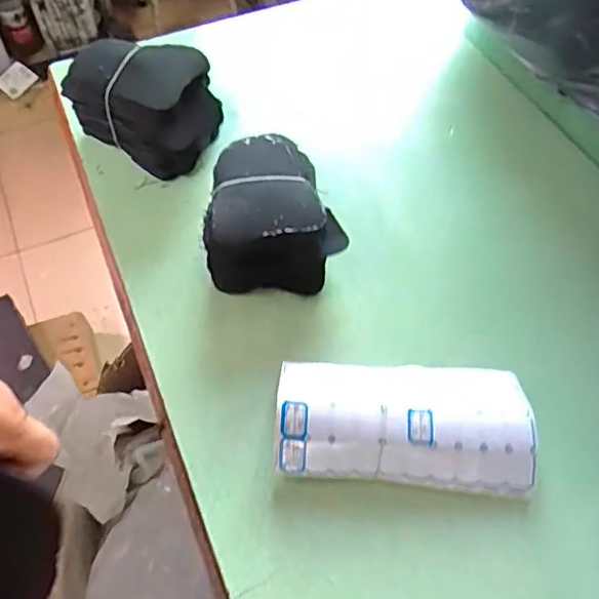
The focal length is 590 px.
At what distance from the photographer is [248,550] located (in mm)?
438

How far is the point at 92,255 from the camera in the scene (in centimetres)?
148.5

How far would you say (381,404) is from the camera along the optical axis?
1.538ft

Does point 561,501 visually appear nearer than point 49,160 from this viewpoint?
Yes

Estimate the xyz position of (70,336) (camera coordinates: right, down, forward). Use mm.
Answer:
(-482, 79, 1244)

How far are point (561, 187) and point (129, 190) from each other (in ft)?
1.557

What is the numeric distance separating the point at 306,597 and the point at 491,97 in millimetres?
625

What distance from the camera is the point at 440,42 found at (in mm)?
939

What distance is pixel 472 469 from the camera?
453 mm

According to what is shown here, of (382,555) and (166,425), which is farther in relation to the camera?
(166,425)

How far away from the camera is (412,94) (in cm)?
116.1

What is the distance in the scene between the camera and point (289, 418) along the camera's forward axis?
0.458 m

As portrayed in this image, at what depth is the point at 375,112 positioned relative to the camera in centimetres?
133.5

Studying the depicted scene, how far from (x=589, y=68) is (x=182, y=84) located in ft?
1.437

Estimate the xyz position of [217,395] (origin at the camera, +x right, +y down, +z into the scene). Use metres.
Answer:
(-0.070, 0.082, 0.509)

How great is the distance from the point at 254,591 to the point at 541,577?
0.205m

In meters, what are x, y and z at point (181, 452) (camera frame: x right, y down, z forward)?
(-0.096, 0.124, 0.477)

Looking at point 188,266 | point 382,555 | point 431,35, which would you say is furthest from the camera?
point 431,35

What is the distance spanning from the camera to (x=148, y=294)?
0.564 meters

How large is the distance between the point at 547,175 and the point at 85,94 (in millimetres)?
518

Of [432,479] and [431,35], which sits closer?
[432,479]

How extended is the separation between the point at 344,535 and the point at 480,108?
1.880 feet

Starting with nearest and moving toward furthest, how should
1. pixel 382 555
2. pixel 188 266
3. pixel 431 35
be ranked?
pixel 382 555
pixel 188 266
pixel 431 35
